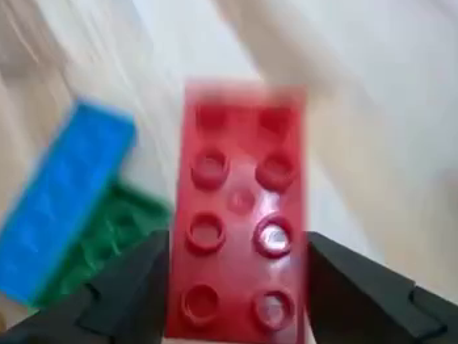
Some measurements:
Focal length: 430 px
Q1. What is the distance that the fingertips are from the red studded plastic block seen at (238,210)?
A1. Roughly 1.1 centimeters.

